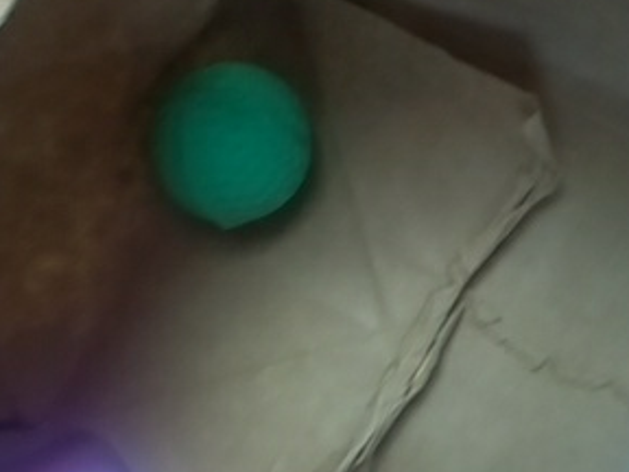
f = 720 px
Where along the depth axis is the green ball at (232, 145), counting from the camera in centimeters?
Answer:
19.4 cm.
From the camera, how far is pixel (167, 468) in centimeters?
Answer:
21.3 cm.
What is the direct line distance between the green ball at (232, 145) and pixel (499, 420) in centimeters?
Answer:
10.4 cm.
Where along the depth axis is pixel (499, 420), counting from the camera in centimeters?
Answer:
19.5 cm.
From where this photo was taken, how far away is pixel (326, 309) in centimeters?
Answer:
21.2 cm.
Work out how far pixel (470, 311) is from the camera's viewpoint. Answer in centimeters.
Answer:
20.1 cm.
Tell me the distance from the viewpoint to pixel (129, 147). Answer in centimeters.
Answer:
22.2 cm.
